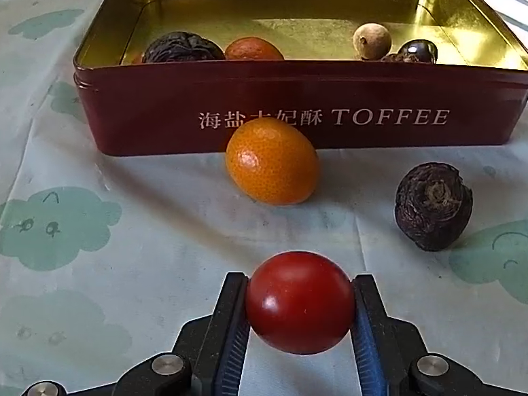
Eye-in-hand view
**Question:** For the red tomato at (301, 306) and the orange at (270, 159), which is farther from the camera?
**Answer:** The orange.

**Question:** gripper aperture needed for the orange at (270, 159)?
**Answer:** Roughly 3.9 cm.

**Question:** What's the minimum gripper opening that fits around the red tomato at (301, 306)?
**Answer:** Roughly 2.8 cm.

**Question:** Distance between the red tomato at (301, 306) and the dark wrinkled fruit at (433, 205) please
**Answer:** Roughly 8.8 cm.

